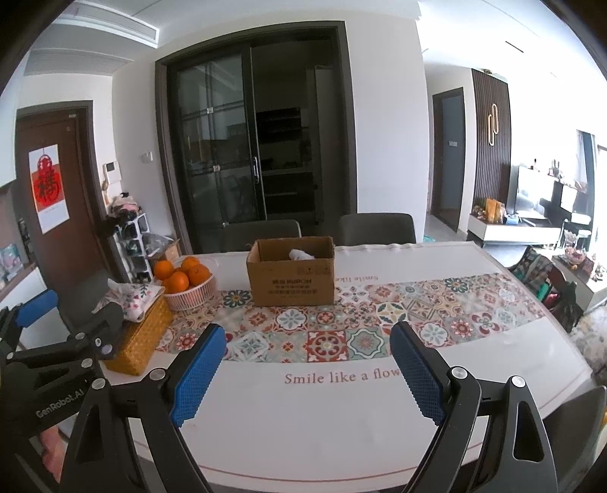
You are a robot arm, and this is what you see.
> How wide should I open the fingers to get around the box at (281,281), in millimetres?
227 mm.
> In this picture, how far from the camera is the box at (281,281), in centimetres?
61.9 cm.
